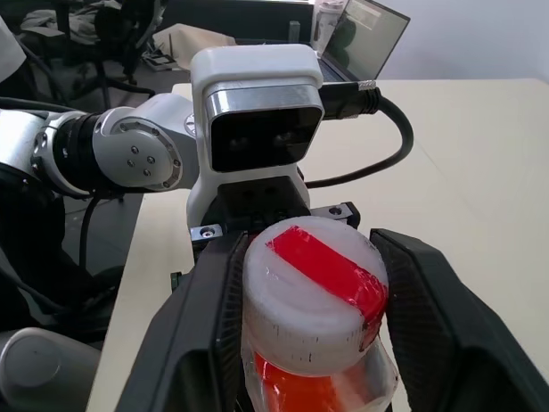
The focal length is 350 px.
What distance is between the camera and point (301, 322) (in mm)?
77

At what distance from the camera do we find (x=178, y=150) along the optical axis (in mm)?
235

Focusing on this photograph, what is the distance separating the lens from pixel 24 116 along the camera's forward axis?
27.2cm

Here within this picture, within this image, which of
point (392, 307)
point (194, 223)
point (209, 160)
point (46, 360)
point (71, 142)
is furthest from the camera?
point (46, 360)

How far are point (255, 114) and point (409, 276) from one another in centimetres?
7.0

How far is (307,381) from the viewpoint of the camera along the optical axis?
9.2 centimetres

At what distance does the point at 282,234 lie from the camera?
0.311 ft

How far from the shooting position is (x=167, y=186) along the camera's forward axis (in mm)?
258

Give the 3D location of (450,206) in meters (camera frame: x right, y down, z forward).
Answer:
(0.211, 0.001, 0.419)

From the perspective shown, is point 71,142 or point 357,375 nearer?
point 357,375

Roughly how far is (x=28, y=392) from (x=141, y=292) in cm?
16.4

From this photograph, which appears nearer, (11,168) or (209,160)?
(209,160)

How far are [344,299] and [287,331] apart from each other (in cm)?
1.5

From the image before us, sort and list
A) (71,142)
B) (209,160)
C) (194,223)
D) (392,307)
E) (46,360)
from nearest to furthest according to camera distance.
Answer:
(392,307) → (209,160) → (194,223) → (71,142) → (46,360)

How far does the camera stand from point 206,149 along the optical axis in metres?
0.135

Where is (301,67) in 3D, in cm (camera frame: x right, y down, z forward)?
(0.9, -4.7, 12.0)

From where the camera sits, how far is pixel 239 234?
95mm

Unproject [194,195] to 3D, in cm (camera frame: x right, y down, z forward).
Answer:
(-4.0, -0.5, 17.6)

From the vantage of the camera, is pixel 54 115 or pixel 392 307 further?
pixel 54 115

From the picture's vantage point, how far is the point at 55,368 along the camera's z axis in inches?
14.29

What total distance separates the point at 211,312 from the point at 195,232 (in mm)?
84
